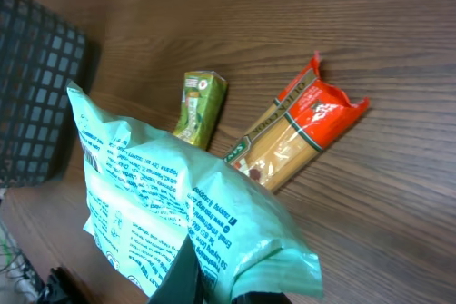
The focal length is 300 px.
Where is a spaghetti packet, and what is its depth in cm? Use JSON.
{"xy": [311, 112], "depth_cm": 29.5}
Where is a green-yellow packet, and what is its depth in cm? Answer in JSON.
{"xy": [204, 85], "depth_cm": 39.3}
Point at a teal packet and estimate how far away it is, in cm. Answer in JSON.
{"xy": [168, 194], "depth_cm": 9.9}
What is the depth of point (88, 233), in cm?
55.3
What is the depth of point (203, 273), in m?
0.079
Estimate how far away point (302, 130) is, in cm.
29.9
